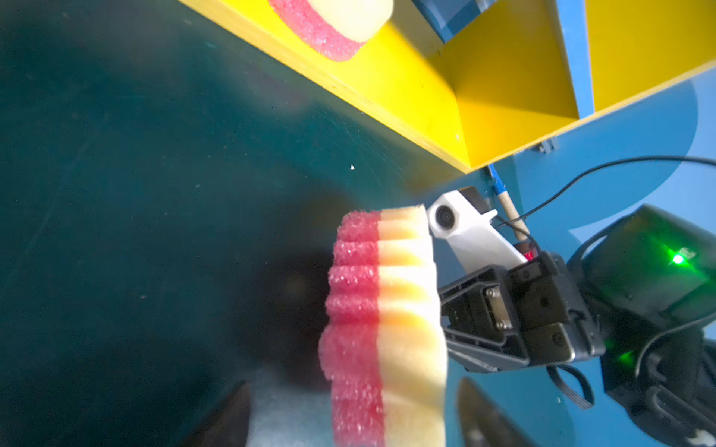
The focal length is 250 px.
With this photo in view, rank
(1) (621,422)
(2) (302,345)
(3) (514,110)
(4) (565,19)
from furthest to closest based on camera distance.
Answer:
(1) (621,422)
(3) (514,110)
(4) (565,19)
(2) (302,345)

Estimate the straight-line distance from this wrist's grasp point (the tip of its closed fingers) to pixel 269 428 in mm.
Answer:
50

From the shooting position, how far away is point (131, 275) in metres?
0.092

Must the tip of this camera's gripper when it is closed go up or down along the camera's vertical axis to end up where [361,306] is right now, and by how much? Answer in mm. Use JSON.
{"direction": "up", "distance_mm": 29}

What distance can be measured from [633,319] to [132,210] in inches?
11.66

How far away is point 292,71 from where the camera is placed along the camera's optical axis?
168 mm

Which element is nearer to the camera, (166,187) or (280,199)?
(166,187)

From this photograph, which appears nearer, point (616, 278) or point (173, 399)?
point (173, 399)

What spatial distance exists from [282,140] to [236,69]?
1.59 inches

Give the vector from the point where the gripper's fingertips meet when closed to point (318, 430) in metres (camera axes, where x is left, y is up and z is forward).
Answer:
(0.017, -0.038, 0.037)

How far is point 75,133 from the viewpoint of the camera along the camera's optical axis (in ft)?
0.291

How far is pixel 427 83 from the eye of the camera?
0.997 ft

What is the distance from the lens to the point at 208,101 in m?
0.124

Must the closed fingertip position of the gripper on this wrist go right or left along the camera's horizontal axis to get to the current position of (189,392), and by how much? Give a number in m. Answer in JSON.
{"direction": "left", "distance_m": 0.062}

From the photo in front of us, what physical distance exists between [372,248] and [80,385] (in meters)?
0.106

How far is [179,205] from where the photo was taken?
107 mm

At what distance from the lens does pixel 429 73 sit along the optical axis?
1.033ft

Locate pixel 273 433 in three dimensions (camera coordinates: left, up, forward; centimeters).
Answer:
(3.6, -7.9, 11.6)

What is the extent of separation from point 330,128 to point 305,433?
17.8 cm

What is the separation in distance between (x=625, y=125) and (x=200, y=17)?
0.839 meters

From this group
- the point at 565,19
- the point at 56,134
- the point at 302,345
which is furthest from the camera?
the point at 565,19

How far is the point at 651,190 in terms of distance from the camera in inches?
21.01

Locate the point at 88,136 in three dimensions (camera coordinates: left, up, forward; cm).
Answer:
(9.5, 3.8, 9.1)

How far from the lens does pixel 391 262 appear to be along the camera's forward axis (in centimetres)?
10.4

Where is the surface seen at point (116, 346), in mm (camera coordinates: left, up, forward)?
(80, -31, 85)

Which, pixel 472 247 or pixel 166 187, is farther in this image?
pixel 472 247

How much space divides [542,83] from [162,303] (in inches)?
16.20
